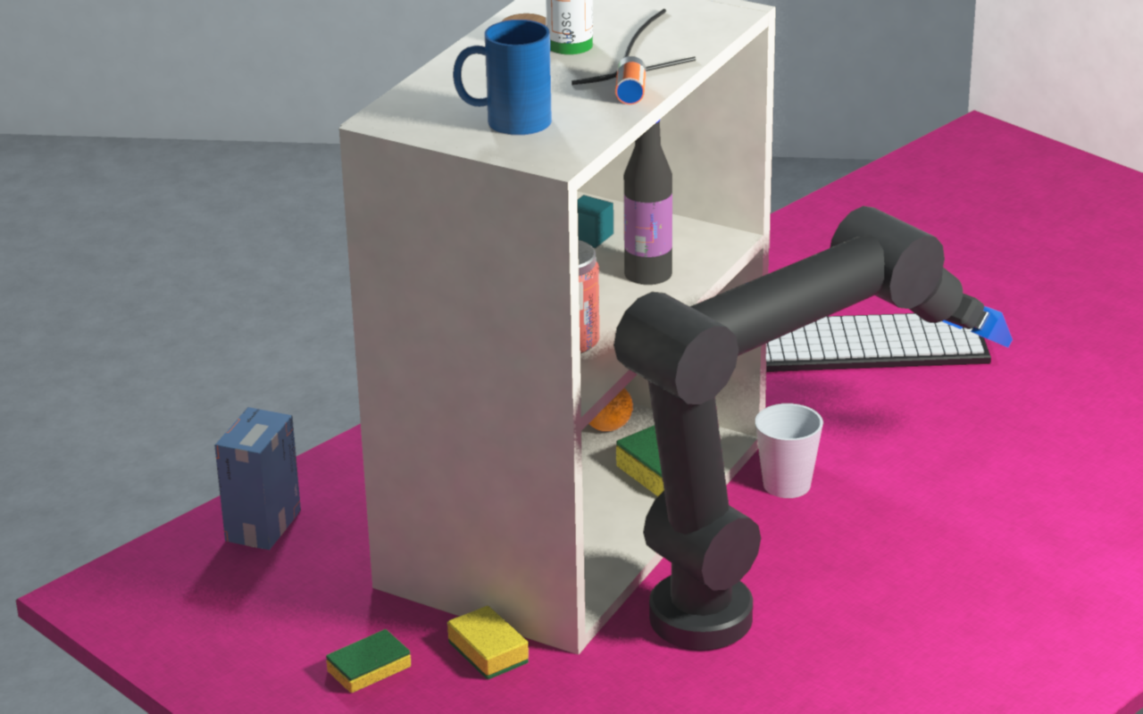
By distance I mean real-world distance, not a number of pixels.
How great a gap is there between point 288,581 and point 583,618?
400 mm

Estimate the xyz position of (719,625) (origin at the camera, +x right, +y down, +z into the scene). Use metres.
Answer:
(0.177, 0.321, 3.010)

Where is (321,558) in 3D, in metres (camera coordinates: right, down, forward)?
(-0.317, 0.256, 3.202)

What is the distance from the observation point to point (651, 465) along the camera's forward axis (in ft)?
10.712

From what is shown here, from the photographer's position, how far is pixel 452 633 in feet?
9.934

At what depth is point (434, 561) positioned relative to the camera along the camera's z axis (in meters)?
3.069

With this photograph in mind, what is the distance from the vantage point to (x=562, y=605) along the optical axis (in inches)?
118.00

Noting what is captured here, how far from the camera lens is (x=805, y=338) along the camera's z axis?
361.8cm

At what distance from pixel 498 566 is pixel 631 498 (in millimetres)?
311

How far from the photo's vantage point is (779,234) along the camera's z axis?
3918 millimetres

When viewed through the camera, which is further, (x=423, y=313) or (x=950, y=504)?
(x=950, y=504)

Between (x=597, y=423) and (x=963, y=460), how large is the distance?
1.610 ft

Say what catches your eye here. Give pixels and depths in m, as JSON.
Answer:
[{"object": "mug", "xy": [513, 77], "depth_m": 2.757}, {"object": "battery", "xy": [630, 80], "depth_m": 2.840}]

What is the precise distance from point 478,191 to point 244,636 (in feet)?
2.207

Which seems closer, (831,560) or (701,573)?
(701,573)

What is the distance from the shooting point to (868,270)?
9.865ft

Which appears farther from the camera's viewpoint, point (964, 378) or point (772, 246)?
point (772, 246)

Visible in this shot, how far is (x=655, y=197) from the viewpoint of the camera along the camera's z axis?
3.065 m
